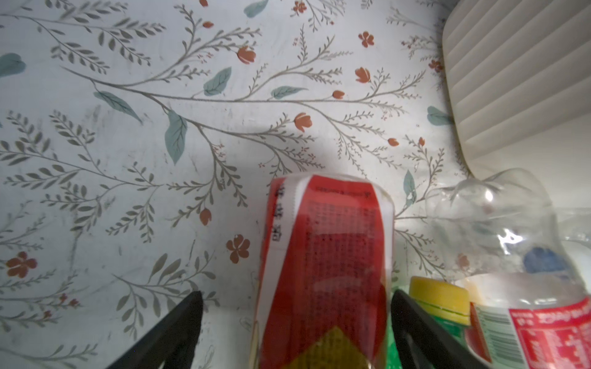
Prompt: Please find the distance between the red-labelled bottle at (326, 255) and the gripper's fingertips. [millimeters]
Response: 30 mm

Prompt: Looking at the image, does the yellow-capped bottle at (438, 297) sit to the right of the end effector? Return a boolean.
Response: True

